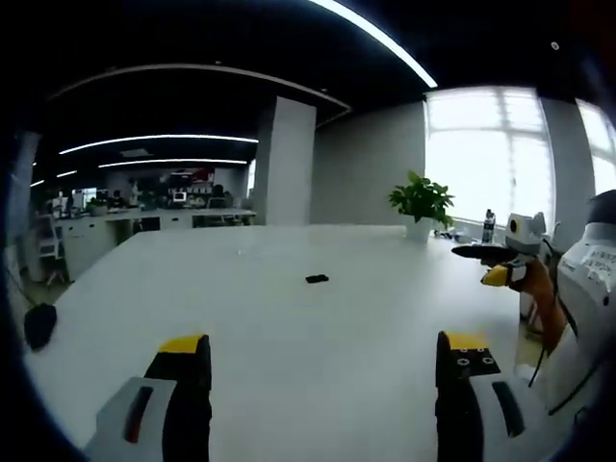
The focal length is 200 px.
From the camera's viewpoint, the closer of the pillar at (285,164) and the potted plant at (422,204) is the potted plant.
The distance between the lens and the spot at (388,357) is 0.6 ft.
The white table at (289,326) lies at a distance from the pillar at (285,164) of about 11.6 ft.
Looking through the camera, the white table at (289,326) is about 0.8 ft away.
From the viewpoint of this photo, the spot at (310,110) is 10.9 ft away.
Looking through the camera, the spot at (294,87) is about 8.2 ft away.
